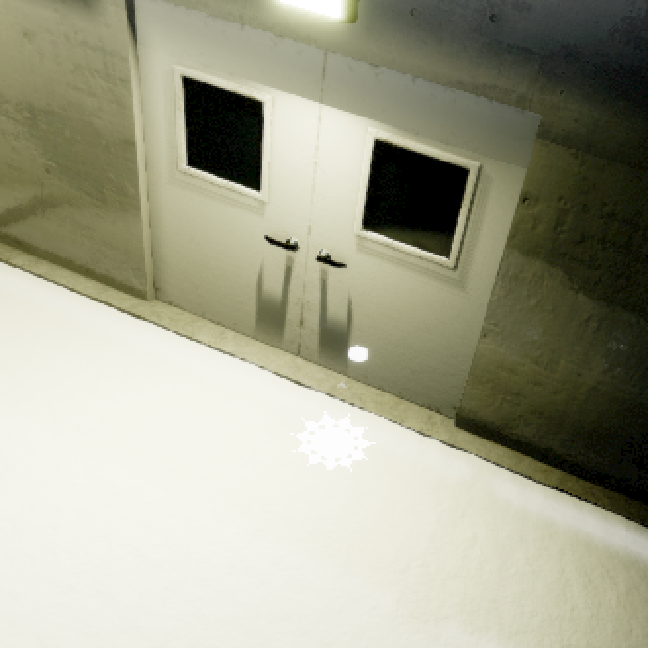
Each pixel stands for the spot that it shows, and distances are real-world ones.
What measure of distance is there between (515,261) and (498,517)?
71.5 inches

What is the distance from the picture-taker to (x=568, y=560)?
13.0 feet

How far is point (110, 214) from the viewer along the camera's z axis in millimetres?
5827

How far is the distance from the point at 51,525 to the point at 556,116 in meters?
3.86

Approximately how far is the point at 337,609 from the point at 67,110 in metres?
4.35

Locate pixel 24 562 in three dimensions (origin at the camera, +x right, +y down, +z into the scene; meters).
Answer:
(-1.62, 1.35, 3.80)

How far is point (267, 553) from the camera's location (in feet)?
12.9

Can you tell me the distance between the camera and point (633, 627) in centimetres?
354

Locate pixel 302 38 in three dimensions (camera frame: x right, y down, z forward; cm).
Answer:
(-9, -181, 423)

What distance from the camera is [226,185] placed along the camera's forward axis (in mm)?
5147

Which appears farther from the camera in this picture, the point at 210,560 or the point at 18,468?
the point at 18,468

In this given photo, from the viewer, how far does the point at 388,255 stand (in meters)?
4.70

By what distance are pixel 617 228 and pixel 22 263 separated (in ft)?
17.4

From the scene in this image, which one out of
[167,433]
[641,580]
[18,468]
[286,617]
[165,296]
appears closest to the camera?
[286,617]

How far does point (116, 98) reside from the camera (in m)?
5.23

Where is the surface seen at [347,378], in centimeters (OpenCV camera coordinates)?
(24, 48, 541)

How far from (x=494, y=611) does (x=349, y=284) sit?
261 cm

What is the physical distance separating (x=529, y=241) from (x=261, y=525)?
8.33 feet

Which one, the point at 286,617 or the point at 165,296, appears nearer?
the point at 286,617

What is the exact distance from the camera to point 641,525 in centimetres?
425

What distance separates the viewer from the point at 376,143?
4384 mm

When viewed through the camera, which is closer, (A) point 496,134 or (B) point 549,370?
(A) point 496,134

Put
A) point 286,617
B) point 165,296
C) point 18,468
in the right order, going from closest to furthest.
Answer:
point 286,617 < point 18,468 < point 165,296
